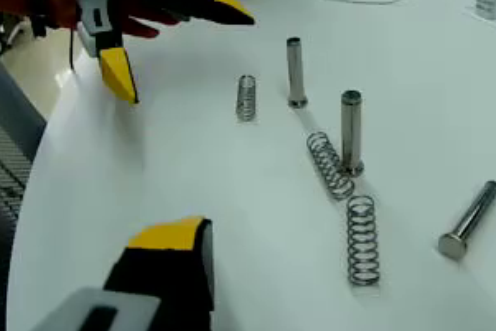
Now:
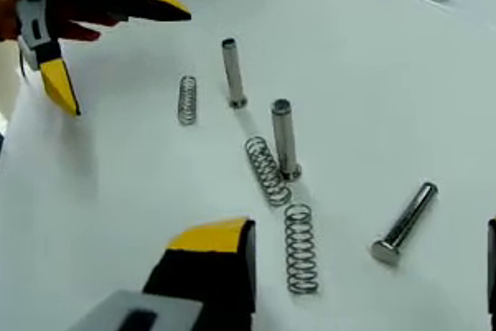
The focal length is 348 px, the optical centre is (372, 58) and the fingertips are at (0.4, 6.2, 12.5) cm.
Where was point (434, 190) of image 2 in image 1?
out of view
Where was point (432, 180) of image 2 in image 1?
[495, 179]
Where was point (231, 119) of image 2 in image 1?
[291, 117]
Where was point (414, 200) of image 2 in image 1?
[479, 196]
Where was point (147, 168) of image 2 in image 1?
[202, 159]
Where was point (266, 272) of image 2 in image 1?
[322, 262]
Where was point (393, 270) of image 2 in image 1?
[456, 263]
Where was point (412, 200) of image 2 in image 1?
[478, 196]
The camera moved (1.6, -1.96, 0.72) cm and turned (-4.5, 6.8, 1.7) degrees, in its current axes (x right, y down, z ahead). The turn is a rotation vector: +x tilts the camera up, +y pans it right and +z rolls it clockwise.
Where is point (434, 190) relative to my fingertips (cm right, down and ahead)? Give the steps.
In image 1: out of view, so can't triangulate
Depth by eye ≈ 20.1 cm
Right of the camera ≈ 3.8 cm
Down from the camera ≈ 8.2 cm
Offset = (right, down, depth) - fingertips = (3.8, 8.2, 20.1) - (0.4, 6.2, 12.5) = (3.4, 2.0, 7.6) cm
Between the fingers? no
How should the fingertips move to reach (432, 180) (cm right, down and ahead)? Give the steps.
In image 1: (495, 179)
Lens distortion: too large to triangulate
Depth by eye ≈ 22.0 cm
Right of the camera ≈ 4.0 cm
Down from the camera ≈ 8.2 cm
Offset = (right, down, depth) - fingertips = (4.0, 8.2, 22.0) - (0.4, 6.2, 12.5) = (3.6, 2.0, 9.5) cm
Between the fingers? no
